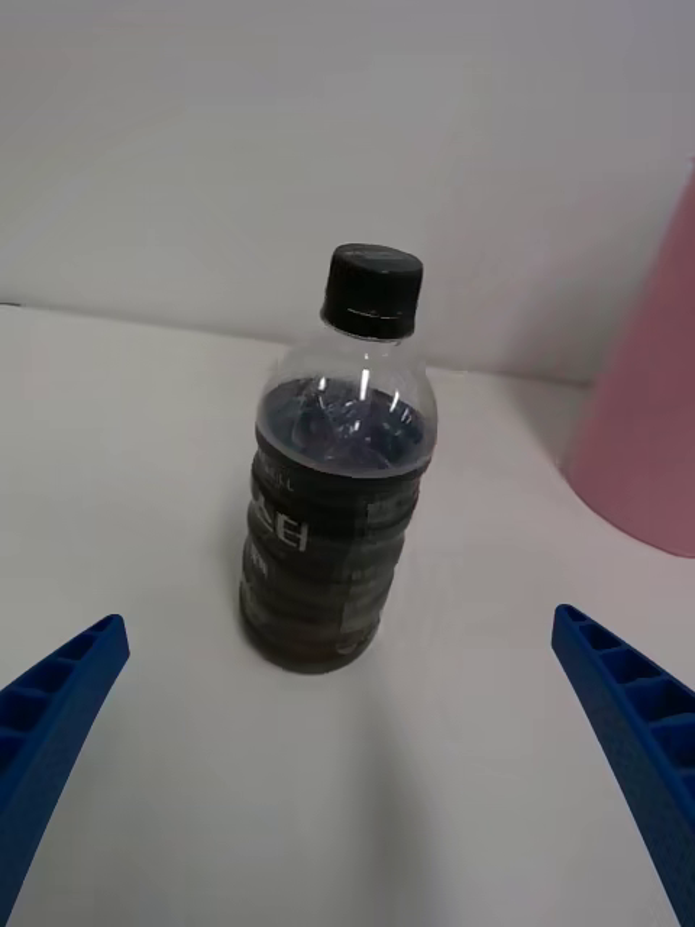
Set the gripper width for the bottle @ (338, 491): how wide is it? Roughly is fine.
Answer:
Approximately 6 cm
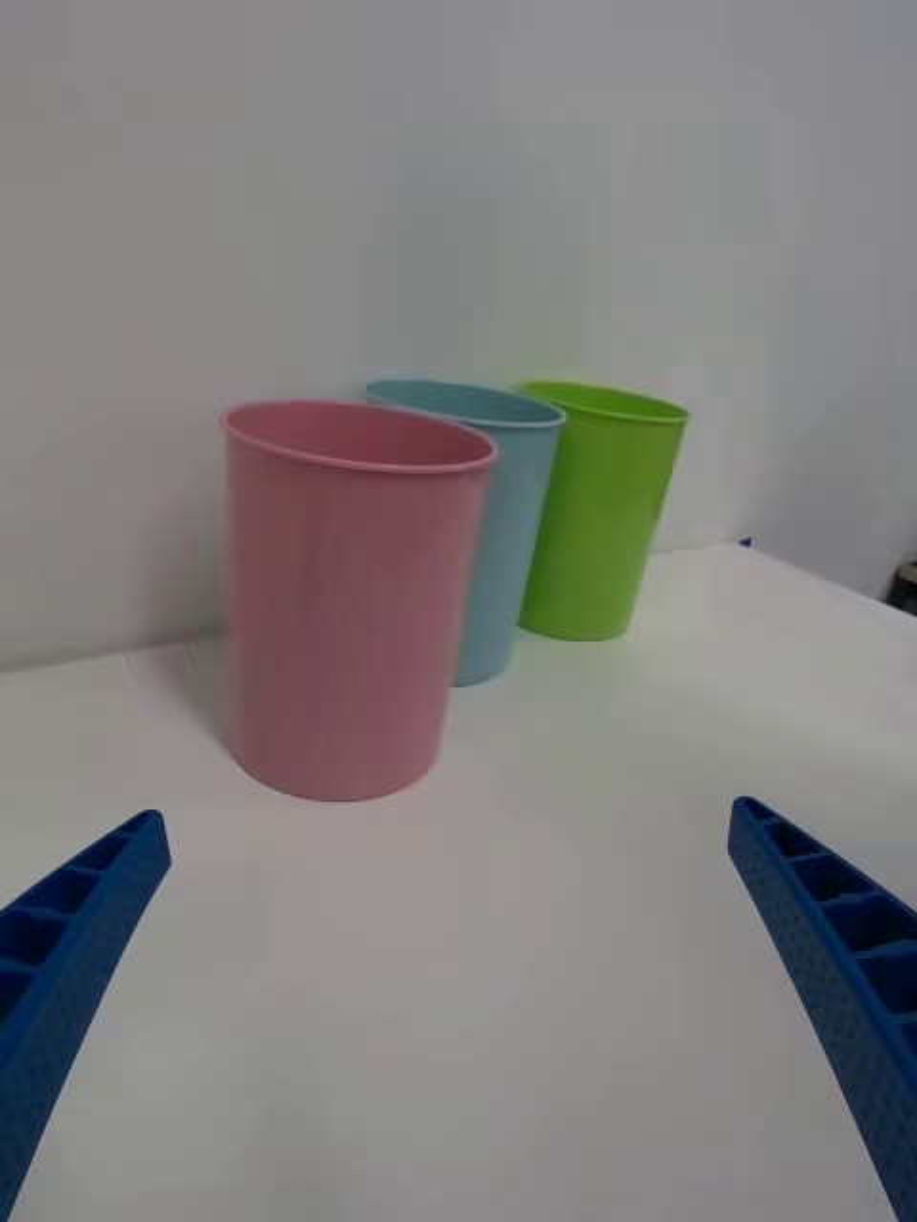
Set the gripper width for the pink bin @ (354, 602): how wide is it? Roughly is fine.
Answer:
Approximately 14 cm
